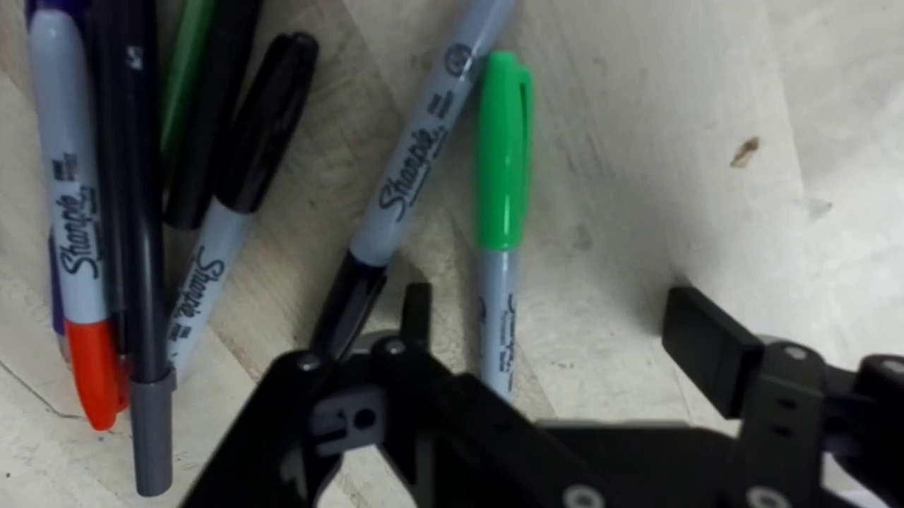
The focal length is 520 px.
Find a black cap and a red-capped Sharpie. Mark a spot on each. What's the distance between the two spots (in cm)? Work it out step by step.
Black cap: at (352, 303), depth ~ 15.4 cm
Red-capped Sharpie: at (70, 212), depth ~ 13.7 cm
Gap across the image ~ 7.6 cm
Depth gap = 15.4 - 13.7 = 1.7 cm
Distance = sqrt(gap across the image**2 + depth gap**2) = sqrt(7.6**2 + 1.7**2) = 7.8 cm
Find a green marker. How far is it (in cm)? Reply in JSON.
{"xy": [503, 154], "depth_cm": 13.0}
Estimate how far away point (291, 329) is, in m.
0.17
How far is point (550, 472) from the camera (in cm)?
7.4
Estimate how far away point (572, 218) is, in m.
0.15
